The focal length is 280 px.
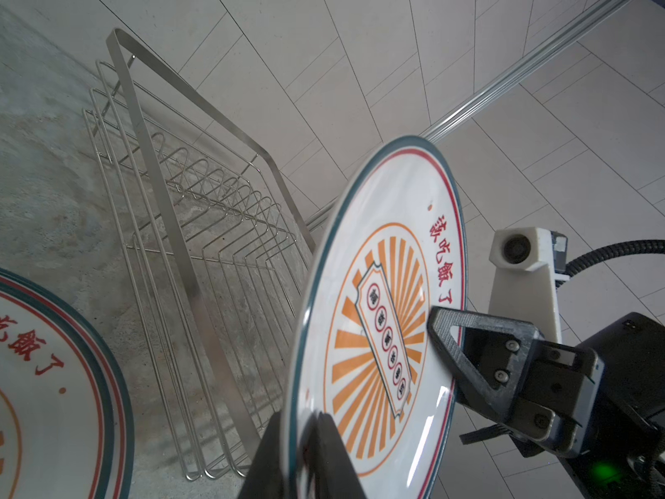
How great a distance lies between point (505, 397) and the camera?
196 millimetres

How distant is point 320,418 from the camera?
85 mm

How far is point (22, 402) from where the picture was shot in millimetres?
129

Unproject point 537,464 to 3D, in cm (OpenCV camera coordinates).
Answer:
(41.9, 41.6, 61.4)

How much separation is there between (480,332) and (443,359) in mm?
43

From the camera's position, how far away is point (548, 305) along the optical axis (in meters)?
0.228

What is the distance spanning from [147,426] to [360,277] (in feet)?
0.710

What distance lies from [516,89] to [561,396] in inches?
33.99

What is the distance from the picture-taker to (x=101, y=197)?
27.4 cm

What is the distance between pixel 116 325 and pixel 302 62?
0.530 m

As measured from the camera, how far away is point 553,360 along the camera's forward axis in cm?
20.7

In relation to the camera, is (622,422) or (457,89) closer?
(622,422)

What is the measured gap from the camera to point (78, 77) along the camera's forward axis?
13.32 inches

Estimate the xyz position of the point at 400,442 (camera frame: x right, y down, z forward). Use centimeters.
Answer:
(3.7, 10.2, 15.7)

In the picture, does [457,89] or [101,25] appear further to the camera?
[457,89]

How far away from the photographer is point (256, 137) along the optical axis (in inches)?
24.57

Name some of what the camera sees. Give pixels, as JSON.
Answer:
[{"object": "silver wire dish rack", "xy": [151, 173]}]

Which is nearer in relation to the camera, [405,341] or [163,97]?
[405,341]
